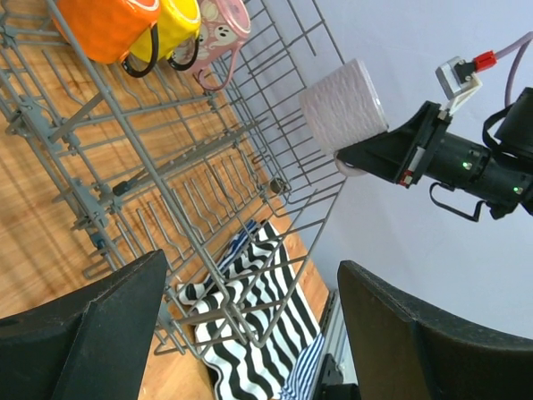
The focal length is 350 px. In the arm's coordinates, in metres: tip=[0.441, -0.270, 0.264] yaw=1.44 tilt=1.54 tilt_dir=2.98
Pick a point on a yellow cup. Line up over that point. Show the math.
Yellow cup: at (180, 17)
Going straight down, the gripper lands at: (10, 357)
Offset right in the image ≈ -0.018 m (measured in the arm's xy plane; from this camera angle, the point appears right of the landing spot)
Offset up in the image ≈ 0.373 m
Image right, in the arm's axes = (cos(yaw), sin(yaw)) = (cos(1.44), sin(1.44)) = (0.130, 0.991)
Image up, in the arm's axes = (-sin(yaw), cos(yaw)) = (-0.991, 0.130)
Move = offset right × image right + offset up × image up = -0.018 × (0.130, 0.991) + 0.373 × (-0.991, 0.130) = (-0.372, 0.031) m
Goal = tip + move = (0.441, -0.270) + (-0.372, 0.031) = (0.069, -0.239) m
Distance to move = √((-0.372)² + 0.031²) = 0.373 m
Lined up before moving (within 0.02 m)? 0.373 ≥ 0.02, so no
